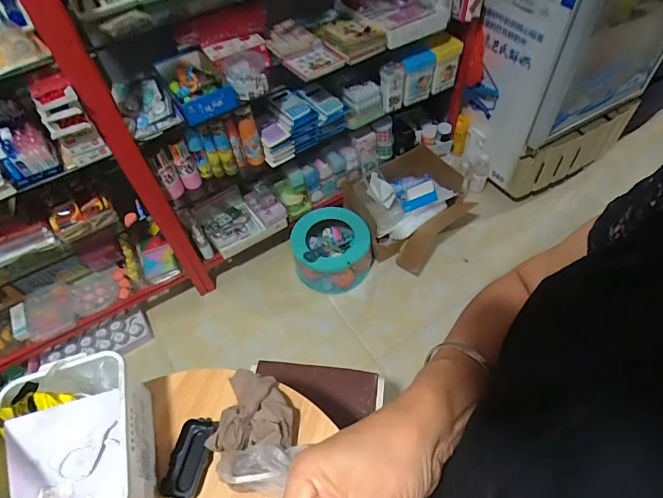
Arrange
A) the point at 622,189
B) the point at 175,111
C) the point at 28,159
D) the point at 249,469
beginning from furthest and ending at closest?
the point at 622,189
the point at 175,111
the point at 28,159
the point at 249,469

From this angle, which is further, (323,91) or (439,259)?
(439,259)

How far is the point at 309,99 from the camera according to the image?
1.342 meters

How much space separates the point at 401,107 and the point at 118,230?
1.086 meters

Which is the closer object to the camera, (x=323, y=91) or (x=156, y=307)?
(x=323, y=91)

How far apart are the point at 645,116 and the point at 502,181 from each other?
0.799m

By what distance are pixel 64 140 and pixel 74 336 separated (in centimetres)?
74.2

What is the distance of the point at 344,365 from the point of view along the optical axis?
1.407 meters

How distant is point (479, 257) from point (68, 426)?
4.846 ft

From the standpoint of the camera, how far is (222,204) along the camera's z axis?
5.068 ft

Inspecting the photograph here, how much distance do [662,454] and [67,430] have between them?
656mm

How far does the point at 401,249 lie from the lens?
1.585 meters

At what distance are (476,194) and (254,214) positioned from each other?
95.5cm

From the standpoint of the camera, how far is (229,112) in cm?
115.5

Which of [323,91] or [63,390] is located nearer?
[63,390]

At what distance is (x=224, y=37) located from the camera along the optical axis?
3.780 ft

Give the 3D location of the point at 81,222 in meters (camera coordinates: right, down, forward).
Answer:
(-0.695, -0.075, 1.163)

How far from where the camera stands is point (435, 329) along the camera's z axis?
1.452 metres

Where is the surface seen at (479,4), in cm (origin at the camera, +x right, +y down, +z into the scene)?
(51.8, -85.1, 146.0)

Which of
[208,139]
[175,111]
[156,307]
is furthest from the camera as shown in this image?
[156,307]

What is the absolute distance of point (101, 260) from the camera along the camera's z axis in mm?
1474

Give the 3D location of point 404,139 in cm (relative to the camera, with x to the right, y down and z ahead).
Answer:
(29.3, -44.0, 167.6)

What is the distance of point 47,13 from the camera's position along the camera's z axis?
0.799m
